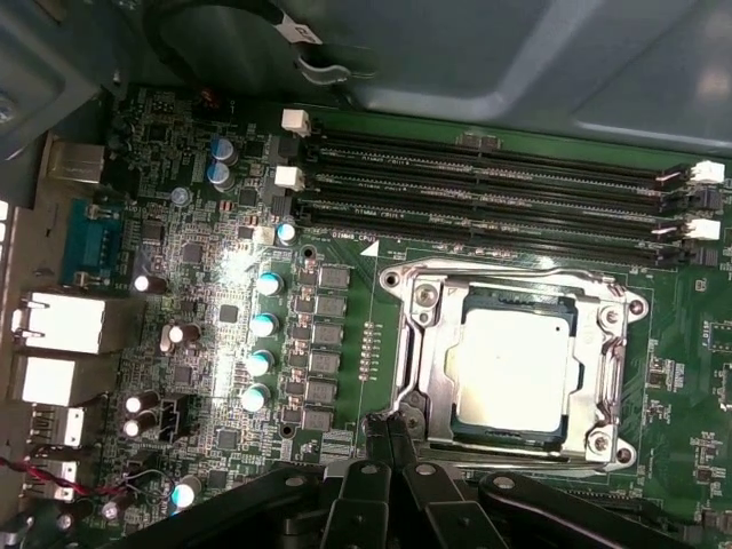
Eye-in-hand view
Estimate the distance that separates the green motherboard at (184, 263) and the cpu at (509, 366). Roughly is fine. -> approx. 0.13 m
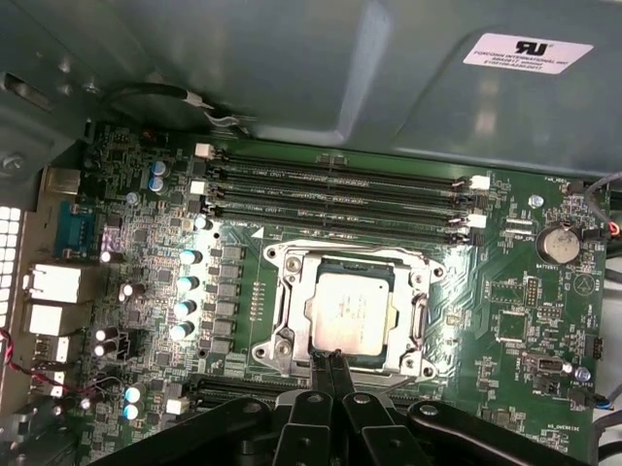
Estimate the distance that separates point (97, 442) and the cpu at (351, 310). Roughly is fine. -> approx. 0.16 m
